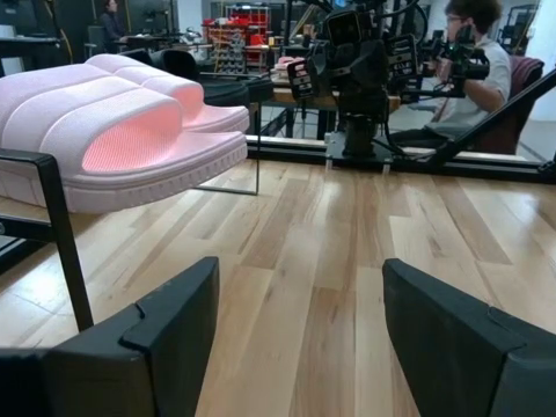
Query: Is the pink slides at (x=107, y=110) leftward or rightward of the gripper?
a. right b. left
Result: b
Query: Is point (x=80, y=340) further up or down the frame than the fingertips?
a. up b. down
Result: b
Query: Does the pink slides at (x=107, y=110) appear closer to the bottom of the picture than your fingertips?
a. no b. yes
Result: a
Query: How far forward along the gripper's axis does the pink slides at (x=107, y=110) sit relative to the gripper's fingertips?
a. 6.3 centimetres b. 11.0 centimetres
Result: b
